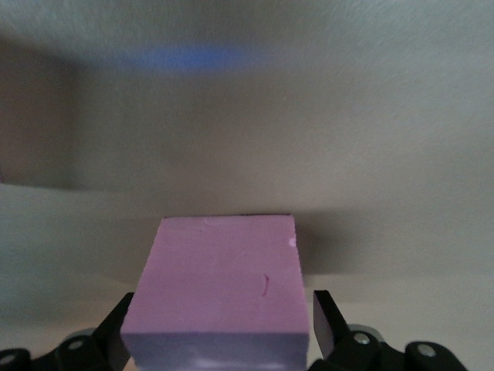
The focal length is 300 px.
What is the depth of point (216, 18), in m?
0.100
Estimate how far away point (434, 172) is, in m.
0.127
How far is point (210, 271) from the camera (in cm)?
11.9
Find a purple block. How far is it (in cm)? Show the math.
Pixel: (218, 303)
Endpoints: (135, 293), (303, 293)
Apparent size = 303 - 135 = 168 px
Real size ≈ 6.2 cm
Distance = focal length × real size / apparent size = 300 × 6.2 / 168 = 11.1 cm
